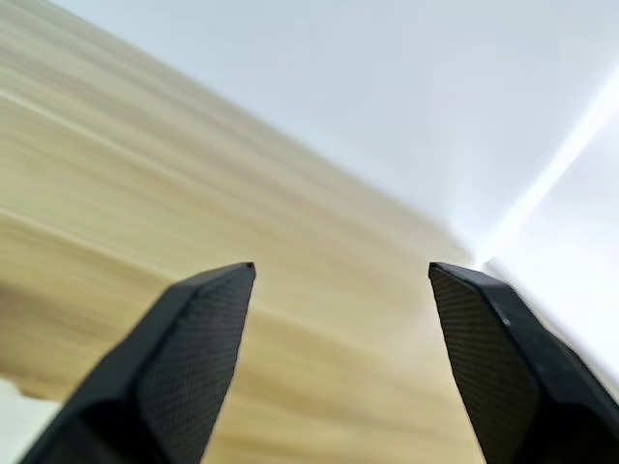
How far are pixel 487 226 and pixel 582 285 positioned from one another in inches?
8.49

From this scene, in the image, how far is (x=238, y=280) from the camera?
0.285ft

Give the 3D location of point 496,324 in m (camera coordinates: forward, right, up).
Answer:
(0.062, 0.038, -0.016)

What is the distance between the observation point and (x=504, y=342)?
6.0 centimetres

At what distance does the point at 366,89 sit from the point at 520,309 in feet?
1.772

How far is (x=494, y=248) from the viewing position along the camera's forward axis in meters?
0.724

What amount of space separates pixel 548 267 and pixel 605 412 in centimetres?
77.8

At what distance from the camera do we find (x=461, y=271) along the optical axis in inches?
3.32

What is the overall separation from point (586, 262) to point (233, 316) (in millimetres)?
760

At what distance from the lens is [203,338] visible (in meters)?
0.068

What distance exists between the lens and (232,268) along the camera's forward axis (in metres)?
0.087

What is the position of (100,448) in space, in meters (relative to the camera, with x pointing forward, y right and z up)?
(0.047, -0.035, -0.032)

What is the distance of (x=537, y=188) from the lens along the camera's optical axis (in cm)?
64.3

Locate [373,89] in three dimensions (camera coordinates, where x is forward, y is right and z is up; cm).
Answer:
(51.8, 10.2, 27.9)

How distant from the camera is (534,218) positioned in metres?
0.674

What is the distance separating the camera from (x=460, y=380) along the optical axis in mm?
78

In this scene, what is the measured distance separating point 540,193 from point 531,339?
2.460 feet
